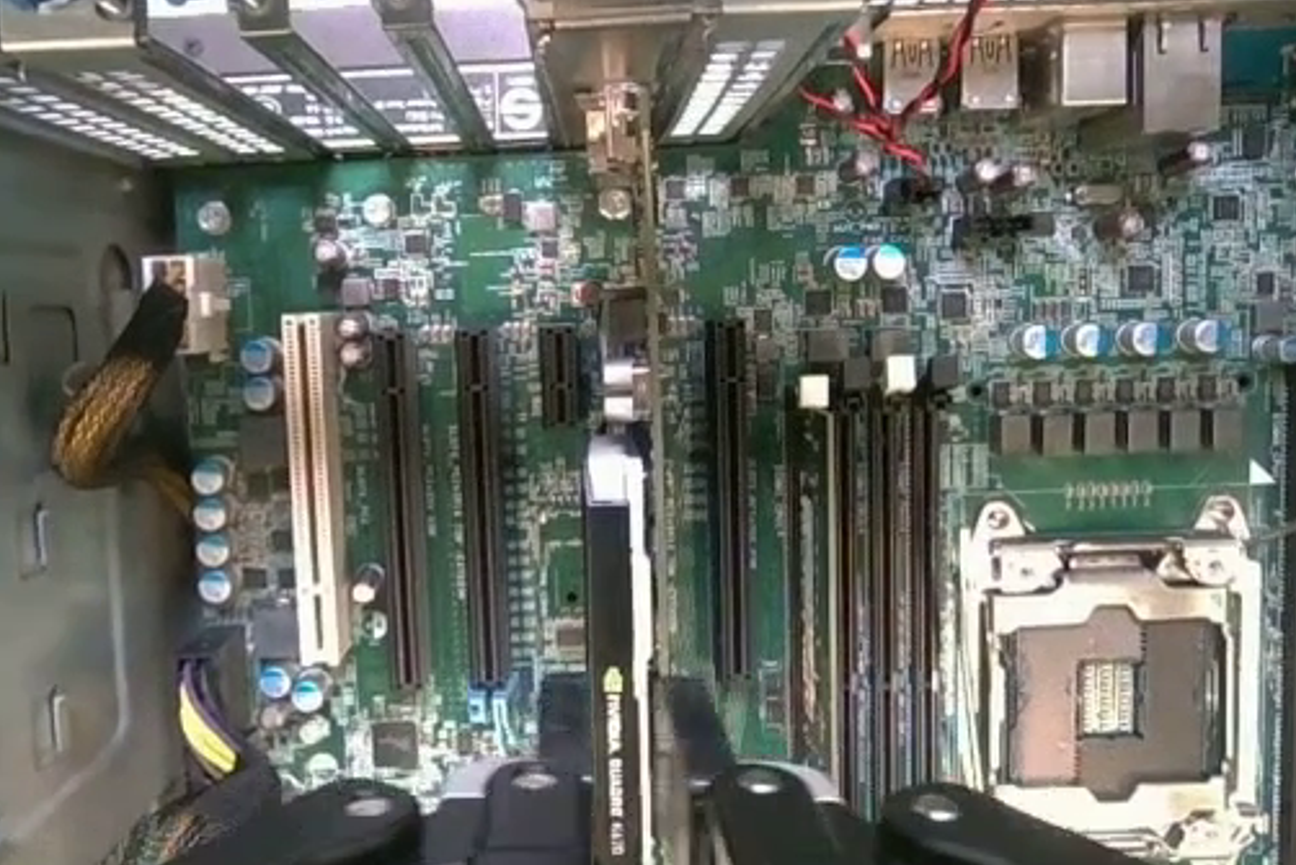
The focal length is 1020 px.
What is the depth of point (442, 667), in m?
0.261
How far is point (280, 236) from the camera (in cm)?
25.3
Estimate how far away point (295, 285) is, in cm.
25.3
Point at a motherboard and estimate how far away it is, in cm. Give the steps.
Position in the image: (972, 435)
Edge pixels: (193, 439), (1283, 501)
Span in pixels = √((1283 − 193)² + (501 − 439)²) = 1092 px
Physical span ≈ 27.3 cm
Depth = focal length × physical span ÷ span in pixels = 1020 × 27.3 ÷ 1092 = 25.5 cm
